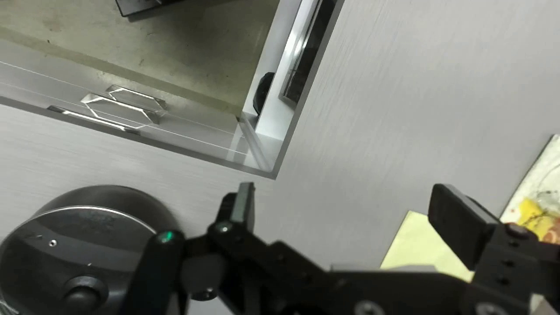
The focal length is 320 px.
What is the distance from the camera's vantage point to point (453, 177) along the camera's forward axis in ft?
2.231

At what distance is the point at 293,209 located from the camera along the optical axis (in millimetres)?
626

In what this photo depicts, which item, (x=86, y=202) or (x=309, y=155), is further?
(x=309, y=155)

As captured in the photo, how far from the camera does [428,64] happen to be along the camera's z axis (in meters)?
0.591

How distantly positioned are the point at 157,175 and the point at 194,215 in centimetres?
9.9

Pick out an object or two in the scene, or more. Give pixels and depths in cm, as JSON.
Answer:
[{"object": "lid", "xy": [96, 236], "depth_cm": 45.2}]

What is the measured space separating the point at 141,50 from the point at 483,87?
128.0cm

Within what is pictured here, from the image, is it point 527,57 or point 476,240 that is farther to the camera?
point 527,57

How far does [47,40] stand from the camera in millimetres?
1291

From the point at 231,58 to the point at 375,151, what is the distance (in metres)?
1.018

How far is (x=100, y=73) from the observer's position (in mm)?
1214

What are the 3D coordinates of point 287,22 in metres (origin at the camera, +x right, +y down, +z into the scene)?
(0.025, -0.591, 1.389)

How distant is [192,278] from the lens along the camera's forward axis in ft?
0.363

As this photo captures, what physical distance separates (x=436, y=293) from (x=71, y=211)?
481 mm

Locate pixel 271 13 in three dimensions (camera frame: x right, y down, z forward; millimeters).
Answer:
(-46, -647, 1430)

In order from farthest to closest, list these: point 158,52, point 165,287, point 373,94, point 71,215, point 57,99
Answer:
point 158,52
point 57,99
point 373,94
point 71,215
point 165,287

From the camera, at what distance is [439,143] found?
64.8 cm

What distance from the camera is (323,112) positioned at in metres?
0.580
